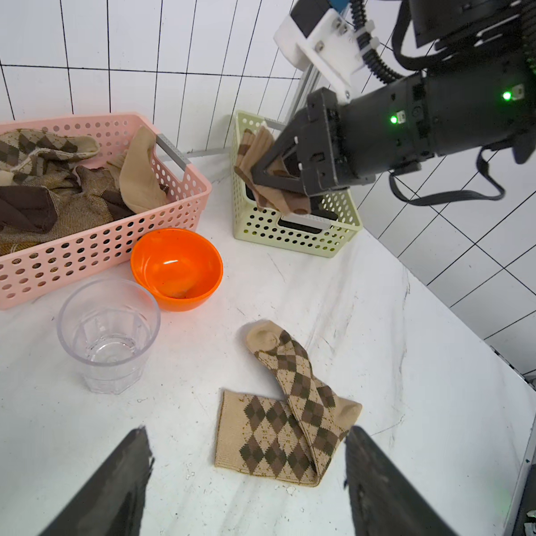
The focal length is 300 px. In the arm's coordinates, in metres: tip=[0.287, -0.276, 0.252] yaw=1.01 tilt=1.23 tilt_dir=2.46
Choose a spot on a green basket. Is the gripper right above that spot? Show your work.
Green basket: at (255, 222)
Spot straight below the gripper: (153, 518)
Offset right in the picture: about 0.093 m
Offset up in the picture: about 0.346 m
Picture right, in the arm's axes = (cos(yaw), sin(yaw)) = (cos(1.01), sin(1.01)) = (0.532, 0.847)
Picture up, in the arm's axes = (-sin(yaw), cos(yaw)) = (-0.847, 0.532)
Move = offset right * picture right + offset up * picture up = 0.093 * (0.532, 0.847) + 0.346 * (-0.847, 0.532) = (-0.244, 0.263) m
Target = tip + move = (0.287, -0.276) + (-0.244, 0.263) = (0.043, -0.013) m
Length of the move = sqrt((-0.244)^2 + 0.263^2) = 0.359 m
Lined up (within 0.02 m)? 0.359 >= 0.02, so no
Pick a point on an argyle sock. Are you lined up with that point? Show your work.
Argyle sock: at (276, 440)
Spot straight below the gripper: (153, 518)
Offset right in the picture: about 0.121 m
Offset up in the picture: about 0.065 m
Picture right, in the arm's axes = (cos(yaw), sin(yaw)) = (cos(1.01), sin(1.01)) = (0.532, 0.847)
Picture up, in the arm's axes = (-sin(yaw), cos(yaw)) = (-0.847, 0.532)
Move = offset right * picture right + offset up * picture up = 0.121 * (0.532, 0.847) + 0.065 * (-0.847, 0.532) = (0.009, 0.137) m
Target = tip + move = (0.287, -0.276) + (0.009, 0.137) = (0.296, -0.139) m
Length of the move = sqrt(0.009^2 + 0.137^2) = 0.137 m
Lined up (within 0.02 m)? 0.137 >= 0.02, so no
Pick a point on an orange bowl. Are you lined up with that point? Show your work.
Orange bowl: at (175, 261)
Spot straight below the gripper: (153, 518)
Offset right in the picture: about -0.018 m, after correcting for the viewing angle (in raw pixels, the point is right of the landing spot)
Offset up in the picture: about 0.257 m
Picture right, in the arm's axes = (cos(yaw), sin(yaw)) = (cos(1.01), sin(1.01)) = (0.532, 0.847)
Picture up, in the arm's axes = (-sin(yaw), cos(yaw)) = (-0.847, 0.532)
Move = offset right * picture right + offset up * picture up = -0.018 * (0.532, 0.847) + 0.257 * (-0.847, 0.532) = (-0.227, 0.121) m
Target = tip + move = (0.287, -0.276) + (-0.227, 0.121) = (0.060, -0.155) m
Length of the move = sqrt((-0.227)^2 + 0.121^2) = 0.257 m
Lined up (within 0.02 m)? 0.257 >= 0.02, so no
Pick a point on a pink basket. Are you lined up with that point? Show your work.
Pink basket: at (17, 276)
Spot straight below the gripper: (153, 518)
Offset right in the picture: about -0.172 m
Offset up in the picture: about 0.174 m
Picture right, in the arm's axes = (cos(yaw), sin(yaw)) = (cos(1.01), sin(1.01)) = (0.532, 0.847)
Picture up, in the arm's axes = (-sin(yaw), cos(yaw)) = (-0.847, 0.532)
Move = offset right * picture right + offset up * picture up = -0.172 * (0.532, 0.847) + 0.174 * (-0.847, 0.532) = (-0.239, -0.053) m
Target = tip + move = (0.287, -0.276) + (-0.239, -0.053) = (0.048, -0.329) m
Length of the move = sqrt((-0.239)^2 + (-0.053)^2) = 0.245 m
Lined up (within 0.02 m)? 0.245 >= 0.02, so no
